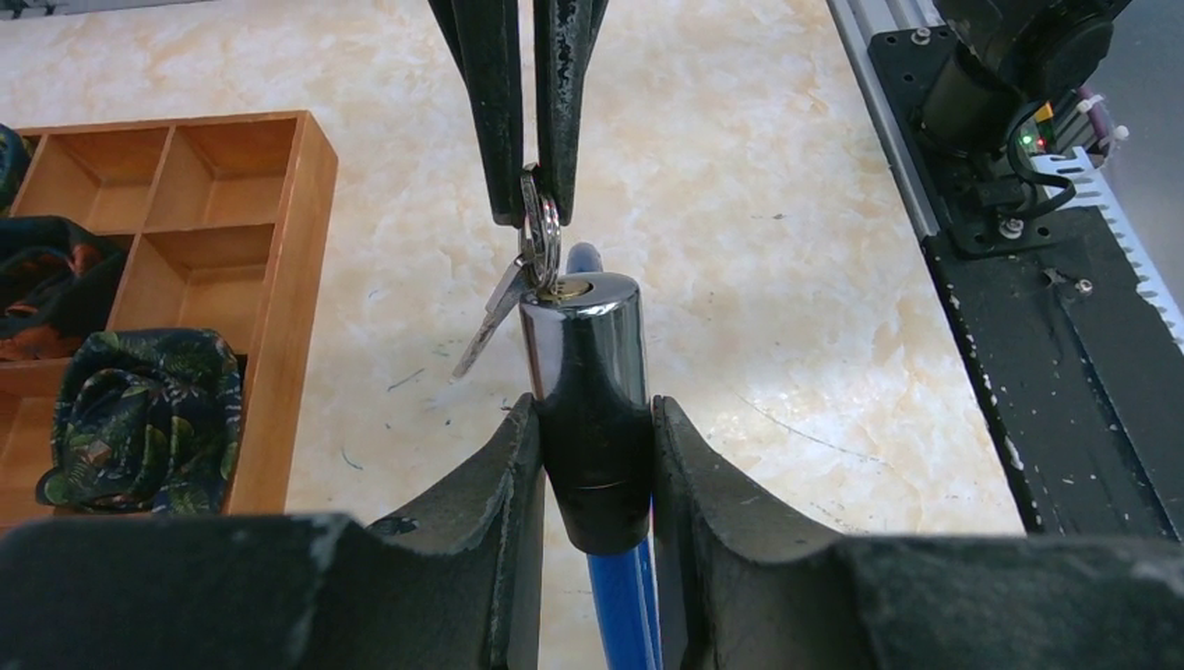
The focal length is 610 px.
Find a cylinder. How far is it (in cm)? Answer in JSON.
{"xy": [581, 321], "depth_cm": 11.0}
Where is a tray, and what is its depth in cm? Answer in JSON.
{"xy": [203, 191], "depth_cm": 41.5}
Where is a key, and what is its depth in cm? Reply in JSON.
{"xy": [511, 289], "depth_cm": 12.2}
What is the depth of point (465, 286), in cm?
38.8
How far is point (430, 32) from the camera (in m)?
0.490
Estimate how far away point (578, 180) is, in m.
0.421
